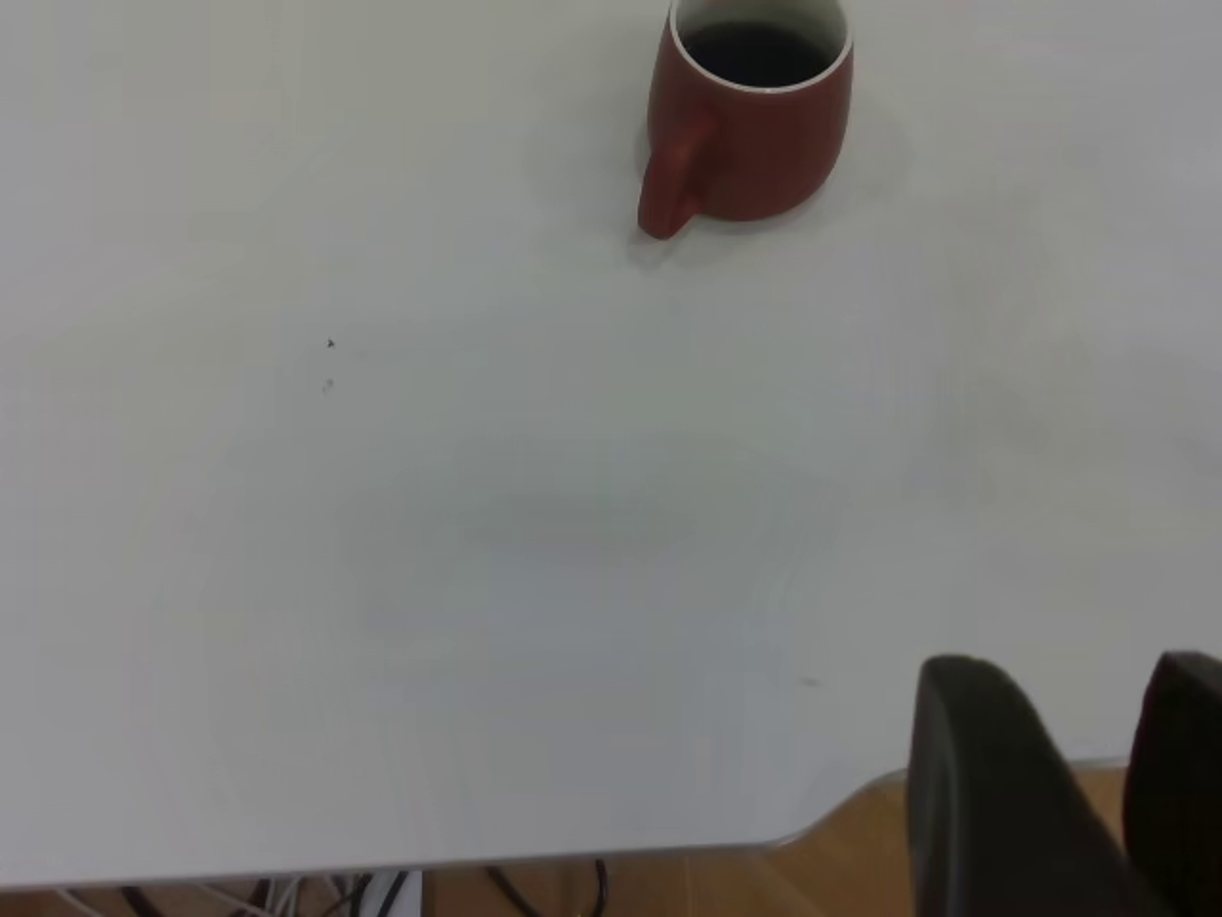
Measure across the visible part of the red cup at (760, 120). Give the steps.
Actual span ~ 8.9 cm
Edge pixels: (650, 109), (844, 129)
Span in the image = sqrt((844 - 650)**2 + (129 - 109)**2) = 195 px
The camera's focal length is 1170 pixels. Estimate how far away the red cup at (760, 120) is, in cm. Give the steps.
Depth = focal length * actual span / span in the image = 1170 * 8.9 / 195 = 53.4 cm
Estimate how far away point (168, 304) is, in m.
0.55
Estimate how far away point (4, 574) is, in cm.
49.5
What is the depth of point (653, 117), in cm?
54.9
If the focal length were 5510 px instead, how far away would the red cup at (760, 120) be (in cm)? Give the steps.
Depth = focal length * actual span / span in the image = 5510 * 8.9 / 195 = 251.5 cm
